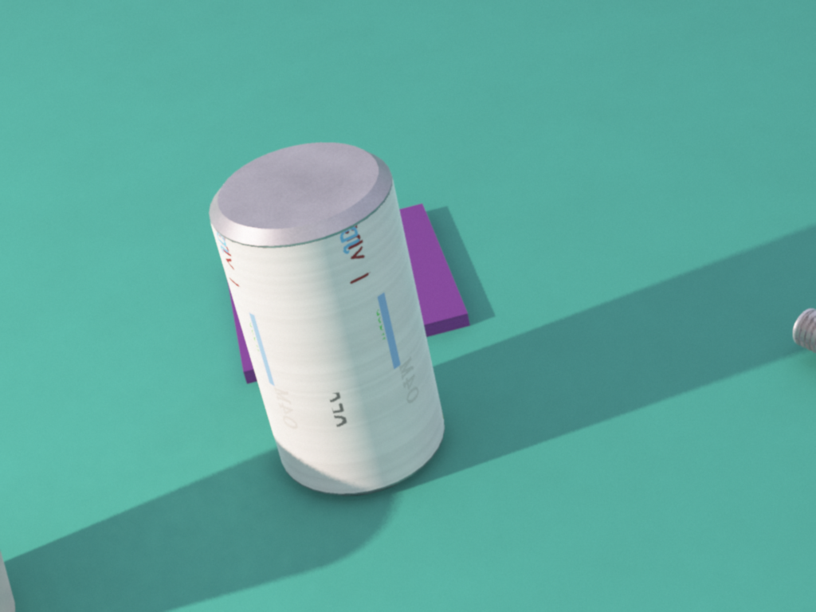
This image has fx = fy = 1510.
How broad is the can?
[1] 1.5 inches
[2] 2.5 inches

2

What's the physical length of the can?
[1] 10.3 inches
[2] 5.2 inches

2

